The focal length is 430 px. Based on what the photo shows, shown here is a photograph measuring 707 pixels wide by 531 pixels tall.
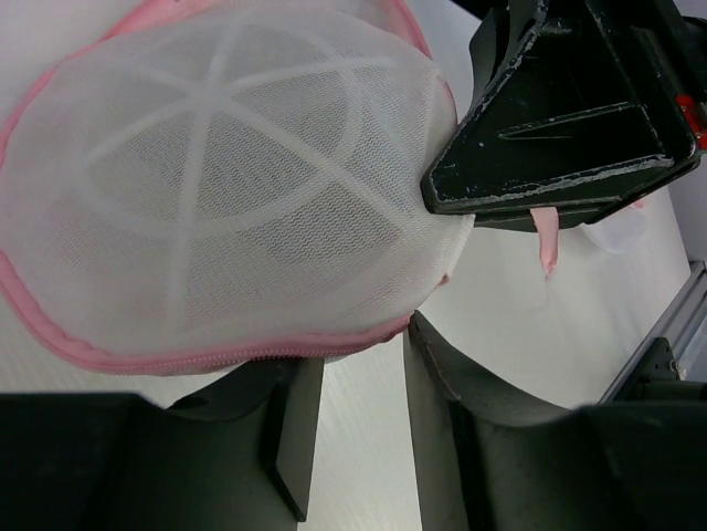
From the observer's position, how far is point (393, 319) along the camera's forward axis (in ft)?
0.404

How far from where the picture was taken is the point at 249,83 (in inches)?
4.94

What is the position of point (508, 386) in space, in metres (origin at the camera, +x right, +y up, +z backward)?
(0.029, -0.023, -0.083)

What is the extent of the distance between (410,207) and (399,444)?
207 mm

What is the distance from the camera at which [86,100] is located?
0.136 meters

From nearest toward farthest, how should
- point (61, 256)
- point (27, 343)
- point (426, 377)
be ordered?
point (426, 377) < point (61, 256) < point (27, 343)

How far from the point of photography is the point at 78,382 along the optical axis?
183 millimetres

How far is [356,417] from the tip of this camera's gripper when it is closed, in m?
0.136

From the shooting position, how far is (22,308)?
0.122m

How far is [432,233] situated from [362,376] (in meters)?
0.165

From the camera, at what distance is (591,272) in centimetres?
45.1

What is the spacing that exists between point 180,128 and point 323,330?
7.0cm

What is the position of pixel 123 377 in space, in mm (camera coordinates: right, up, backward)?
(-107, -50, -194)

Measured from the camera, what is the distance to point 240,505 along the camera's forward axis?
65 millimetres

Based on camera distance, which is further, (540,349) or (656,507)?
(540,349)

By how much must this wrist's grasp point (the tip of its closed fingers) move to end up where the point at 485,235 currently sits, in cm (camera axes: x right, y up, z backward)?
(10.3, 4.5, -20.4)

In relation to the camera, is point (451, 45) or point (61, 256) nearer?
point (61, 256)

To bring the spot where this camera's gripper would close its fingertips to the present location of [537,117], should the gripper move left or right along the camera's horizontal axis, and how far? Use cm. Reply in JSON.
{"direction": "right", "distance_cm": 6.0}

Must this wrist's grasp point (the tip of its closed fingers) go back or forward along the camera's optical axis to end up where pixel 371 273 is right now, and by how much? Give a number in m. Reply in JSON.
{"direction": "back", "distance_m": 0.031}

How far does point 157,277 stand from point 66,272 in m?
0.029

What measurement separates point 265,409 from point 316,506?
20.5cm

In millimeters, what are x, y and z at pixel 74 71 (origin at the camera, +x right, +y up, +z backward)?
(-98, 67, -147)

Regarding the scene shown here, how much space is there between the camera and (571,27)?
0.504ft

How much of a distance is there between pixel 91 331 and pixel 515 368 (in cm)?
32.3

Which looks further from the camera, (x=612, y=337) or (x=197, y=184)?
(x=612, y=337)

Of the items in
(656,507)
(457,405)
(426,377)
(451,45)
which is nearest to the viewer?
(656,507)

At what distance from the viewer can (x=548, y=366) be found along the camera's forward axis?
0.388 m
